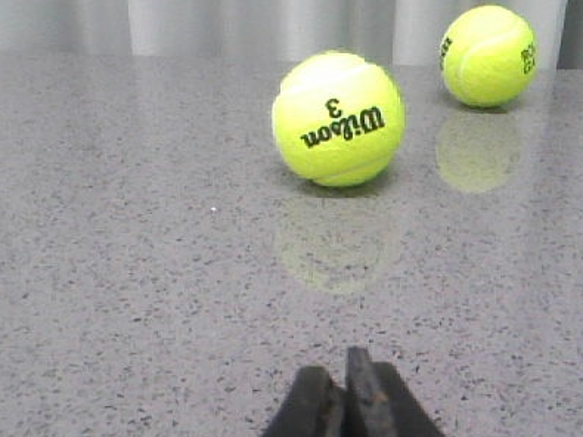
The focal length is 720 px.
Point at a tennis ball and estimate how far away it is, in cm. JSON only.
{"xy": [338, 118], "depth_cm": 35.0}
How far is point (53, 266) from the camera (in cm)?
30.2
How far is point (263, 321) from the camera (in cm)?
26.8
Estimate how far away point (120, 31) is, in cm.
64.6
